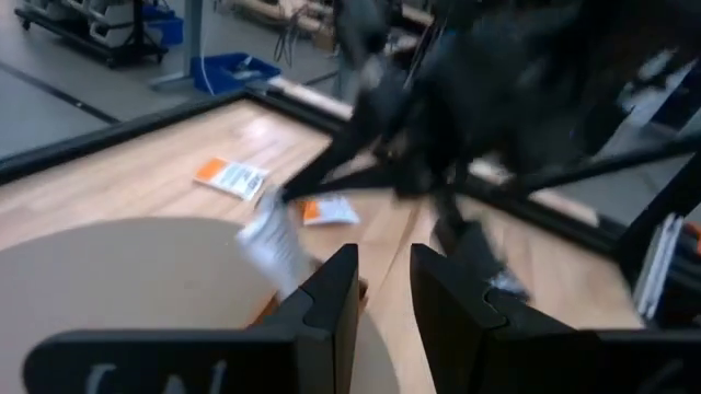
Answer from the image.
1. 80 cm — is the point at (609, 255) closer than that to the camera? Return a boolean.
True
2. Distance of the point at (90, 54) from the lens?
259.8 cm.
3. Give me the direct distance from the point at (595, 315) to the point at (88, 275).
57.2 cm.
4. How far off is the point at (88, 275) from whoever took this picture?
30.5 cm.
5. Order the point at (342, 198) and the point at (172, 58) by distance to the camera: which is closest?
The point at (342, 198).
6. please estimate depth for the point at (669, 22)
13.4 cm.
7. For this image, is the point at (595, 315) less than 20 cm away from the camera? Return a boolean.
False
